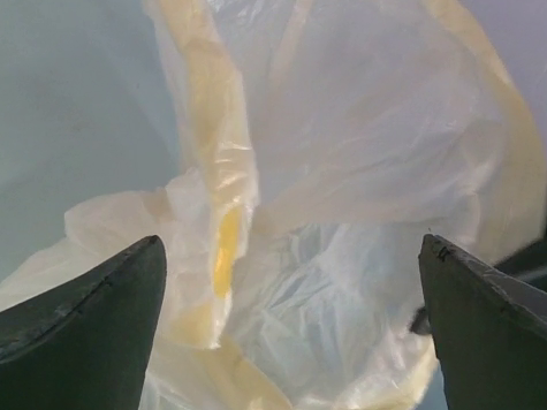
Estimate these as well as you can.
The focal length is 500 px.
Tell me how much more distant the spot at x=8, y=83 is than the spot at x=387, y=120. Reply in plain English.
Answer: Roughly 142 mm farther from the camera.
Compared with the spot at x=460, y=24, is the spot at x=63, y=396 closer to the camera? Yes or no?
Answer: Yes
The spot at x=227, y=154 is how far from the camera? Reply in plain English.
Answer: Somewhere near 193 mm.
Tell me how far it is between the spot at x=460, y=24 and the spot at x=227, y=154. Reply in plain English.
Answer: My estimate is 132 mm.
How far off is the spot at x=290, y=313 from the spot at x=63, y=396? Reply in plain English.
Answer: Straight line: 167 mm.
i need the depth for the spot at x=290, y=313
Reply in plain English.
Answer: Somewhere near 247 mm.
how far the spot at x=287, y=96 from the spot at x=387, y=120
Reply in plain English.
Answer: Close to 55 mm.
